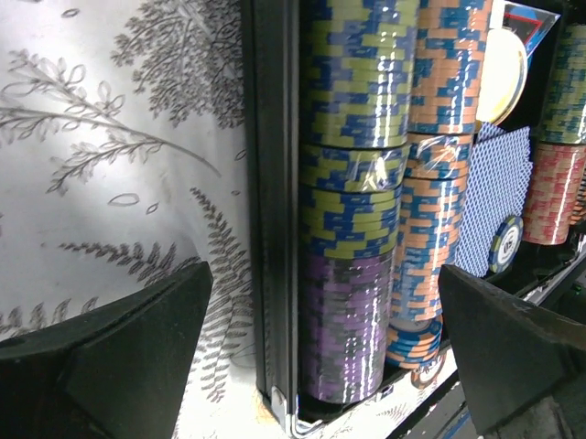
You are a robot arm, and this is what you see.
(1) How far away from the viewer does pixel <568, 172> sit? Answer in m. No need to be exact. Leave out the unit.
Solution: 0.24
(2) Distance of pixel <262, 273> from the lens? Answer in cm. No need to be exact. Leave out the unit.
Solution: 15
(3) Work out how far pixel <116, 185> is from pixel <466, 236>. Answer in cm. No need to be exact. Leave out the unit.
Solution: 18
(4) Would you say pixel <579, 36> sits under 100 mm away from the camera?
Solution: nope
